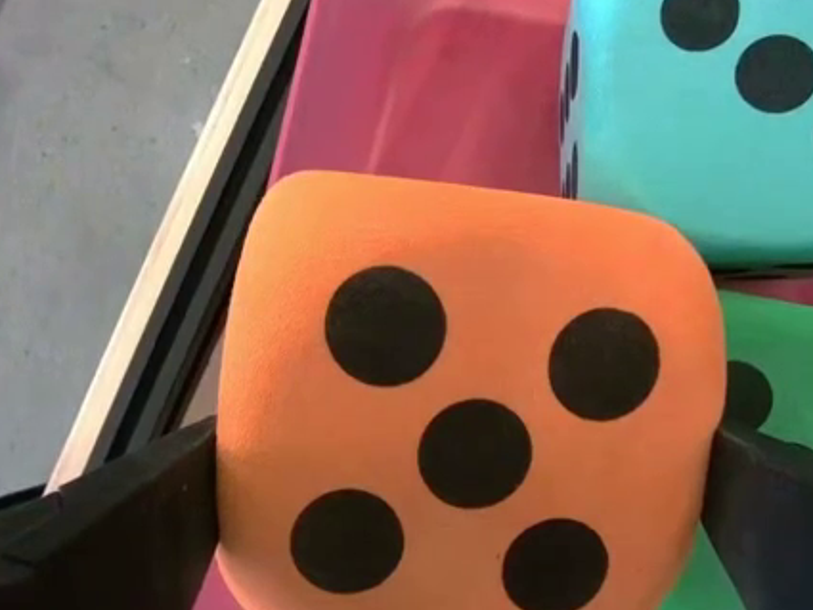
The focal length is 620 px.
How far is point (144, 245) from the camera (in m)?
1.136
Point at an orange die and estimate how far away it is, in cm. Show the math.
Pixel: (463, 427)
Edges: (220, 408), (707, 453)
Apparent span = sqrt((707 - 220)^2 + (453 - 408)^2) = 489 px
Real span: about 7.7 cm
Distance = focal length * real span / apparent span = 620 * 7.7 / 489 = 9.8 cm
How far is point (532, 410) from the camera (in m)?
0.094
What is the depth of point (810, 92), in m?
0.133
